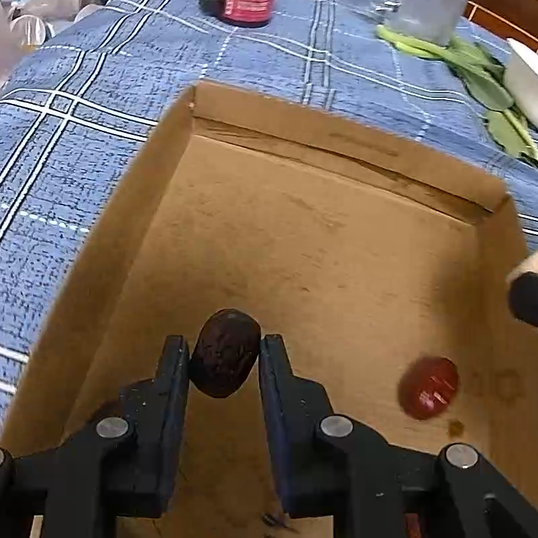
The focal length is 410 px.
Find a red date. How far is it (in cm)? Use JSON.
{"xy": [428, 386], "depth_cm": 15.1}
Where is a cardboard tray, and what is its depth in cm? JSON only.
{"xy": [334, 143], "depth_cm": 22.3}
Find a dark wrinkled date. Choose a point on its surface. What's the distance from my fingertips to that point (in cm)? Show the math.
Where the fingertips would meet: pixel (223, 346), depth: about 13.1 cm
Dark wrinkled date: pixel (227, 353), depth: about 11.4 cm
Forward = object depth - fingertip depth = 11.4 - 13.1 = -1.7 cm
Right of the fingertips: about 0.1 cm
Down from the fingertips: about -0.2 cm
Distance = sqrt(forward^2 + right^2 + down^2) = sqrt((-1.7)^2 + 0.1^2 + (-0.2)^2) = 1.7 cm
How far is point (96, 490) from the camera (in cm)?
5.6
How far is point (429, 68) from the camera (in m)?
0.353
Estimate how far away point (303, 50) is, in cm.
32.4
